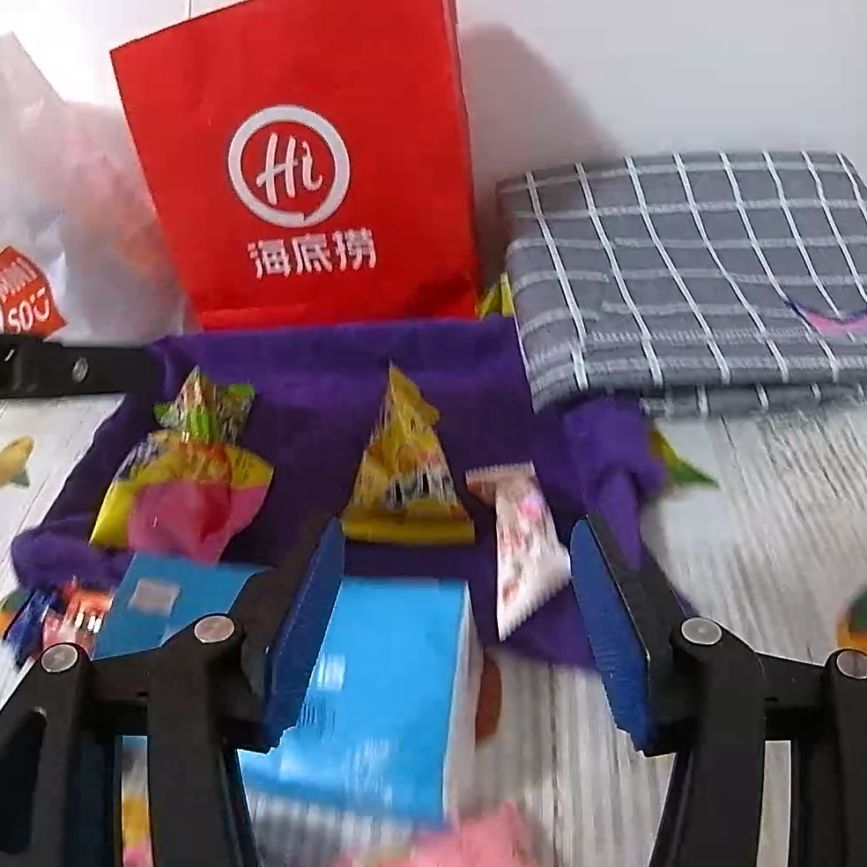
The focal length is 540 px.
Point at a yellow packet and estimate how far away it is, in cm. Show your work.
Pixel: (404, 496)
Edges: (407, 543), (414, 385)
Span in the image = √((414 − 407)² + (543 − 385)²) = 158 px
True span ≈ 8.3 cm
Depth = focal length × true span ÷ span in the image = 540 × 8.3 ÷ 158 = 28.4 cm
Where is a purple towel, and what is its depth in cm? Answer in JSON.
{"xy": [316, 381], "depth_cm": 38.6}
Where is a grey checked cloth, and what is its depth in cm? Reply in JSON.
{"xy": [689, 281], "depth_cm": 34.5}
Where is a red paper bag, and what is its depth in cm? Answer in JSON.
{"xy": [297, 122], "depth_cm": 30.0}
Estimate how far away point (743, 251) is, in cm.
37.0
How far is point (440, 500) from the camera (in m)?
0.27
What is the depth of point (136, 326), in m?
0.39
